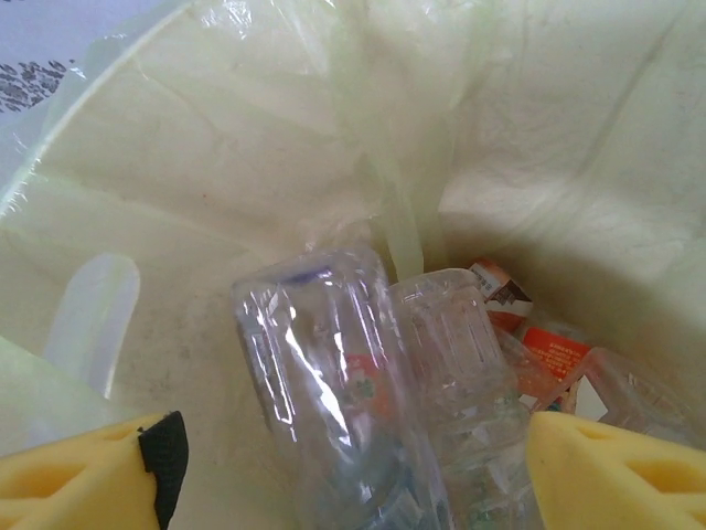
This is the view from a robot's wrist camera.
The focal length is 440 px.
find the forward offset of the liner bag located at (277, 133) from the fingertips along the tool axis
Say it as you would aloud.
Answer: Ten centimetres
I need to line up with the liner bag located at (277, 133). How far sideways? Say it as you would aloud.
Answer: Left by three centimetres
